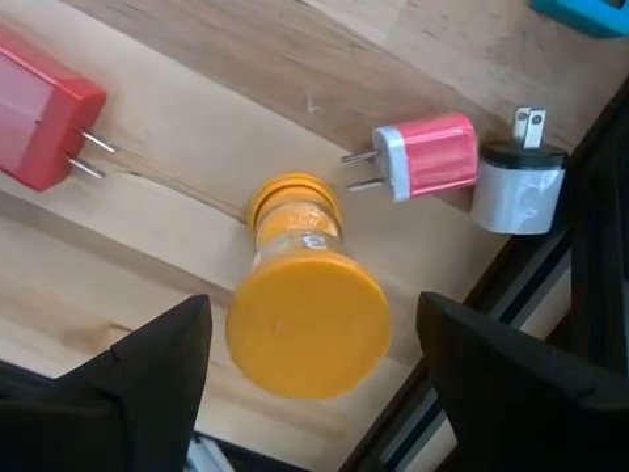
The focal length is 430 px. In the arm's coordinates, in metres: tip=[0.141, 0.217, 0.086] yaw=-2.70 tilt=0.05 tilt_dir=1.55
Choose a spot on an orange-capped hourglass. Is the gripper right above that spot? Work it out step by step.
Orange-capped hourglass: at (307, 312)
Where the gripper would land: (323, 307)
Offset right in the picture ≈ -0.004 m
Offset up in the picture ≈ 0.002 m
Picture right, in the arm's axes = (cos(yaw), sin(yaw)) = (cos(-2.70), sin(-2.70)) = (-0.904, -0.427)
Picture up, in the arm's axes = (-sin(yaw), cos(yaw)) = (0.427, -0.904)
Move = offset right * picture right + offset up * picture up = -0.004 * (-0.904, -0.427) + 0.002 * (0.427, -0.904) = (0.004, 0.000) m
Target = tip + move = (0.141, 0.217) + (0.004, 0.000) = (0.145, 0.217) m
Length of the move = sqrt(0.004^2 + 0.000^2) = 0.004 m
Lined up (within 0.02 m)? 0.004 < 0.02, so yes
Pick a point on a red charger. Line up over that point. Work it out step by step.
Red charger: at (0, 110)
Where the gripper would land: (323, 307)
Offset right in the picture ≈ -0.117 m
Offset up in the picture ≈ 0.041 m
Picture right, in the arm's axes = (cos(yaw), sin(yaw)) = (cos(-2.70), sin(-2.70)) = (-0.904, -0.427)
Picture up, in the arm's axes = (-sin(yaw), cos(yaw)) = (0.427, -0.904)
Move = offset right * picture right + offset up * picture up = -0.117 * (-0.904, -0.427) + 0.041 * (0.427, -0.904) = (0.123, 0.013) m
Target = tip + move = (0.141, 0.217) + (0.123, 0.013) = (0.264, 0.230) m
Length of the move = sqrt(0.123^2 + 0.013^2) = 0.124 m
Lined up before moving (within 0.02 m)? 0.124 >= 0.02, so no
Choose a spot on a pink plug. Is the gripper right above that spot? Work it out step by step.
Pink plug: at (427, 156)
Where the gripper would land: (323, 307)
Offset right in the picture ≈ 0.045 m
Offset up in the picture ≈ 0.024 m
Picture right, in the arm's axes = (cos(yaw), sin(yaw)) = (cos(-2.70), sin(-2.70)) = (-0.904, -0.427)
Picture up, in the arm's axes = (-sin(yaw), cos(yaw)) = (0.427, -0.904)
Move = offset right * picture right + offset up * picture up = 0.045 * (-0.904, -0.427) + 0.024 * (0.427, -0.904) = (-0.030, -0.041) m
Target = tip + move = (0.141, 0.217) + (-0.030, -0.041) = (0.111, 0.176) m
Length of the move = sqrt((-0.030)^2 + (-0.041)^2) = 0.051 m
Lined up (within 0.02 m)? 0.051 >= 0.02, so no
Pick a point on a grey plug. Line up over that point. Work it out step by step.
Grey plug: at (519, 192)
Where the gripper would land: (323, 307)
Offset right in the picture ≈ 0.083 m
Offset up in the picture ≈ 0.010 m
Picture right, in the arm's axes = (cos(yaw), sin(yaw)) = (cos(-2.70), sin(-2.70)) = (-0.904, -0.427)
Picture up, in the arm's axes = (-sin(yaw), cos(yaw)) = (0.427, -0.904)
Move = offset right * picture right + offset up * picture up = 0.083 * (-0.904, -0.427) + 0.010 * (0.427, -0.904) = (-0.071, -0.044) m
Target = tip + move = (0.141, 0.217) + (-0.071, -0.044) = (0.070, 0.173) m
Length of the move = sqrt((-0.071)^2 + (-0.044)^2) = 0.084 m
Lined up before moving (within 0.02 m)? 0.084 >= 0.02, so no
